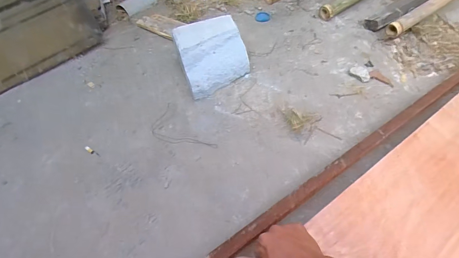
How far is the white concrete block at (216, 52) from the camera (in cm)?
94.8
